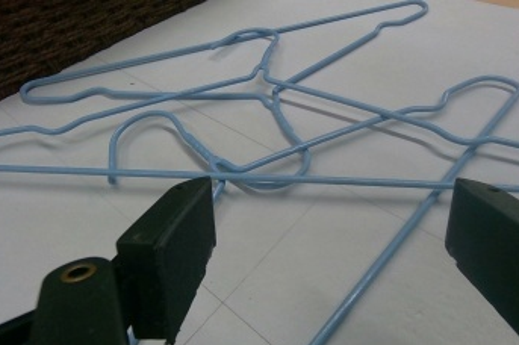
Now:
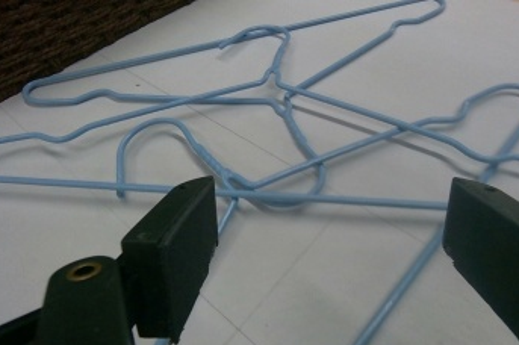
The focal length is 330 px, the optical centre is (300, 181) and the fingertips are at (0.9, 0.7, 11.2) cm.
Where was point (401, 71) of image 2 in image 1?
[385, 67]
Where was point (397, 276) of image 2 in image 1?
[378, 250]
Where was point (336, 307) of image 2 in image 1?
[319, 280]
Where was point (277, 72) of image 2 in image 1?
[265, 68]
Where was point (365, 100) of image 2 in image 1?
[350, 92]
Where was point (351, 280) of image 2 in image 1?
[334, 255]
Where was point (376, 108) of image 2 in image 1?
[360, 98]
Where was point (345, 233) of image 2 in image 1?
[329, 212]
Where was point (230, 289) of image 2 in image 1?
[216, 266]
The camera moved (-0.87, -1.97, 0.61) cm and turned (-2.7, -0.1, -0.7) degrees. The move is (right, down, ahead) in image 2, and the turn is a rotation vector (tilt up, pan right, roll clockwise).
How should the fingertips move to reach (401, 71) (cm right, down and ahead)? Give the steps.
Match in image 1: (385, 67)
Lens distortion: small
Corrected for the turn = (385, 67) rotated by (2.7, 0.1, 0.7) degrees = (389, 50)
Shift in y = 50 - 71 = -21 px
Pixels from centre = 50 - 181 = -131 px
Depth = (focal length * move down - pixels from centre * move ahead) / shift = (330 * (-1.97) - (-131) * 0.61) / (-21) = (-650.1 - (-79.91)) / (-21) = -570.19 / (-21) = 27.2 cm
Right of the camera = (x - centre x) * depth / focal length = (401 - 300) * 27.2 / 330 = 8.3 cm
Down from the camera = (y - centre y) * depth / focal length = (71 - 181) * 27.2 / 330 = -9.1 cm
From the fingertips = (right, down, depth) - fingertips = (8.3, -9.1, 27.2) - (0.9, 0.7, 11.2) = (7.4, -9.8, 16.0) cm
Is that point where the fingertips would close? no
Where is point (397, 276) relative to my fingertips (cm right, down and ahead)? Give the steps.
Match in image 1: (378, 250)
Lens distortion: small
Corrected for the turn = (378, 250) rotated by (2.7, 0.1, 0.7) degrees = (377, 235)
Shift in y = 235 - 276 = -41 px
Pixels from centre = 235 - 181 = 54 px
Depth = (focal length * move down - pixels from centre * move ahead) / shift = (330 * (-1.97) - 54 * 0.61) / (-41) = (-650.1 - 32.94) / (-41) = -683.04 / (-41) = 16.7 cm
Right of the camera = (x - centre x) * depth / focal length = (397 - 300) * 16.7 / 330 = 4.9 cm
Down from the camera = (y - centre y) * depth / focal length = (276 - 181) * 16.7 / 330 = 4.8 cm
From the fingertips = (right, down, depth) - fingertips = (4.9, 4.8, 16.7) - (0.9, 0.7, 11.2) = (4.0, 4.1, 5.5) cm
Is that point where the fingertips would close? no
